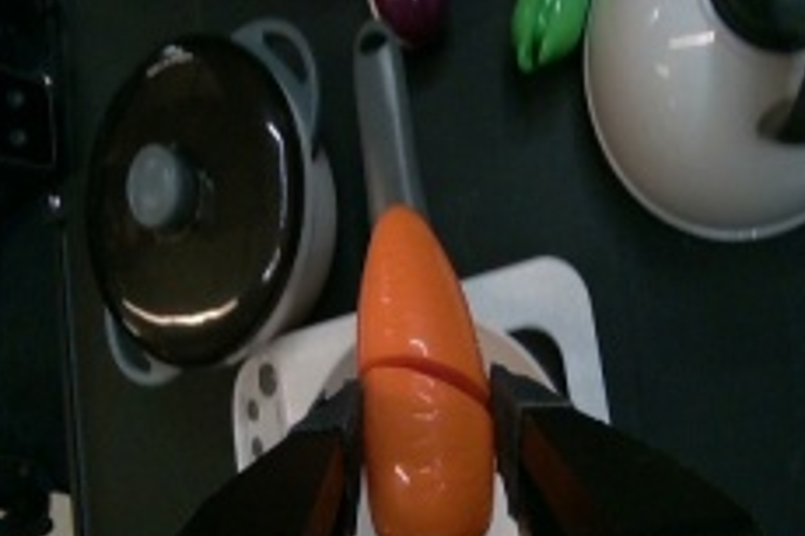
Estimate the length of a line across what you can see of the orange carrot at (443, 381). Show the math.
Actual size ≈ 3.1 cm
Opposite edges: (363, 387), (489, 378)
Size in the image = √((489 - 363)² + (387 - 378)²) = 126 px
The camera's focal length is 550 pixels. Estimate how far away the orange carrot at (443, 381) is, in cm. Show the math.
Depth = focal length · actual size / size in the image = 550 · 3.1 / 126 = 13.5 cm
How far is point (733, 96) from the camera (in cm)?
19.1
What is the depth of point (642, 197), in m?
0.235
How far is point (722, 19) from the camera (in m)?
0.186
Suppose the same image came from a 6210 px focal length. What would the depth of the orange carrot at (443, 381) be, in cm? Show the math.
Depth = focal length · actual size / size in the image = 6210 · 3.1 / 126 = 152.8 cm
